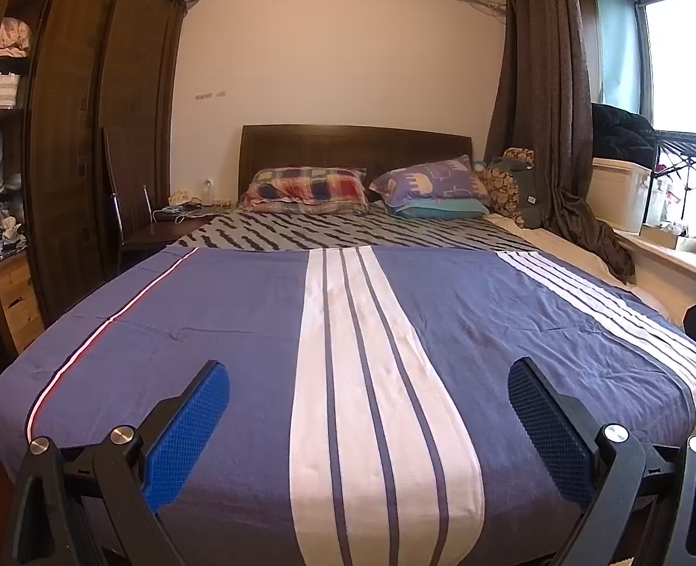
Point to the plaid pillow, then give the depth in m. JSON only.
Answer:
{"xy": [307, 191], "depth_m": 1.717}

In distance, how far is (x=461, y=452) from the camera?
33.2cm

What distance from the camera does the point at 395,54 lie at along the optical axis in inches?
72.74

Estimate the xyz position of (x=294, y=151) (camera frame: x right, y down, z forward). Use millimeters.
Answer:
(-339, -804, 1989)

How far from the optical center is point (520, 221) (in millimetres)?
1625

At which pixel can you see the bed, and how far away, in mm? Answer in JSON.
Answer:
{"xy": [237, 331], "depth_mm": 588}

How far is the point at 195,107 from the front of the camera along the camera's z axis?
6.291 feet

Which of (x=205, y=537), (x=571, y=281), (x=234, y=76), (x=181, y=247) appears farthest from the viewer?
(x=234, y=76)

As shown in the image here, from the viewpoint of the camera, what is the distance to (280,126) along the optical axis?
76.83 inches

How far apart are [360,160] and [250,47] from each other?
42.73 inches

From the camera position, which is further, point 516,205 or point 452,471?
point 516,205

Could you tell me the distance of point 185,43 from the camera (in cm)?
173.6

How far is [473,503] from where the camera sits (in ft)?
0.96

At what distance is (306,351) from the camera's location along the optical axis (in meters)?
0.54

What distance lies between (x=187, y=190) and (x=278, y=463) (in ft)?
7.23

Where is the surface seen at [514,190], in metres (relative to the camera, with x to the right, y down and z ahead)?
(0.917, -0.510, 1.697)

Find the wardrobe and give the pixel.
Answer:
[87,130]

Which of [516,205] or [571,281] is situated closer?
[571,281]

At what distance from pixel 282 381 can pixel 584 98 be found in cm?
172.5

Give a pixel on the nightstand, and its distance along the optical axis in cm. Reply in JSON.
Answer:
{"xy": [170, 230], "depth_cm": 160.0}

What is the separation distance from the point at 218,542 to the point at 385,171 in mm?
2050
